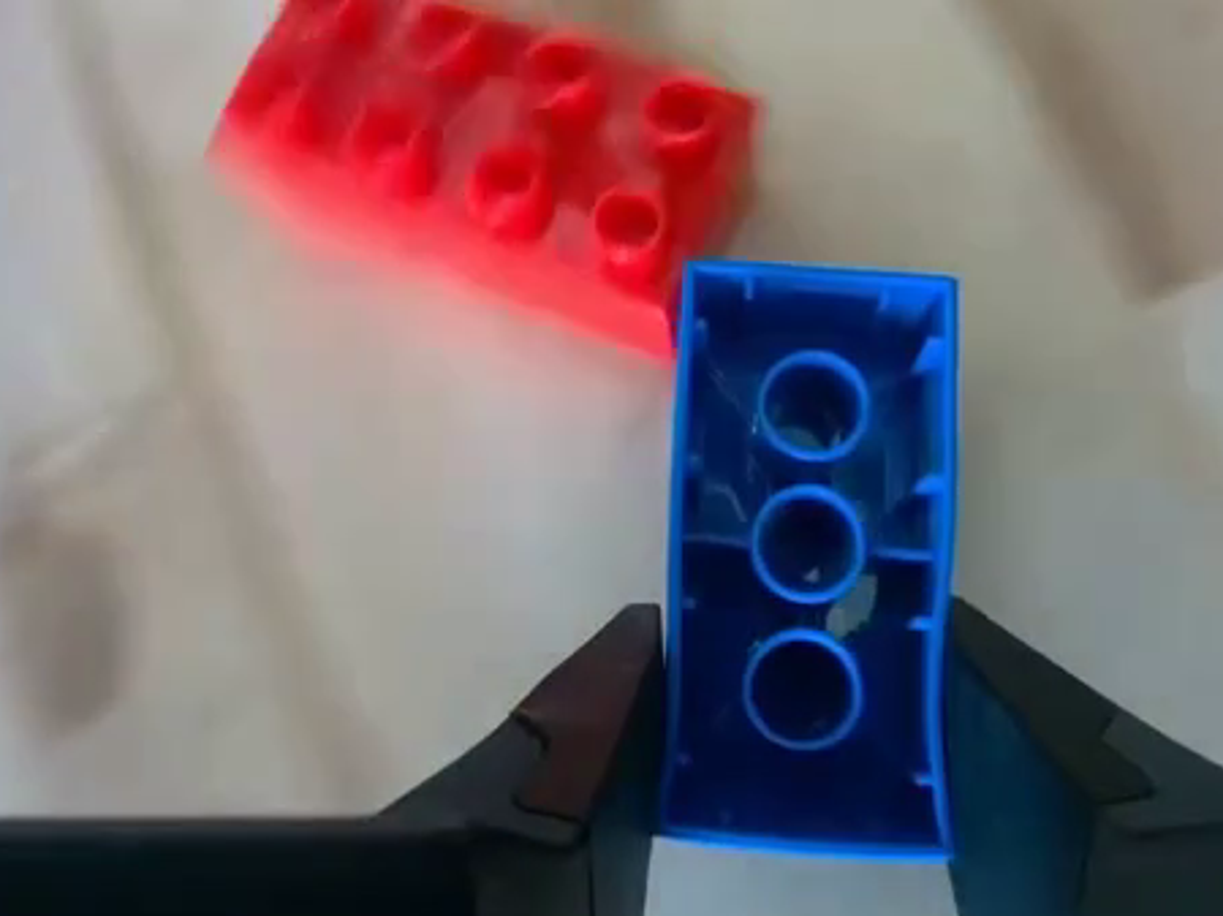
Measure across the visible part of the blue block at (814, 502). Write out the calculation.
True size ≈ 6.1 cm
Opposite edges: (807, 852), (819, 270)
Size in pixels = √((819 − 807)² + (852 − 270)²) = 582 px
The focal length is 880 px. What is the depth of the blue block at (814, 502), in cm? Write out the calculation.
Depth = focal length × true size ÷ size in pixels = 880 × 6.1 ÷ 582 = 9.2 cm
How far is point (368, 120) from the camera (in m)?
0.104
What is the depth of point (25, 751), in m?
0.114
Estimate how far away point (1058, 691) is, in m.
0.081
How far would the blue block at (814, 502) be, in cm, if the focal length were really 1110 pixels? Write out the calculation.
Depth = focal length × true size ÷ size in pixels = 1110 × 6.1 ÷ 582 = 11.6 cm
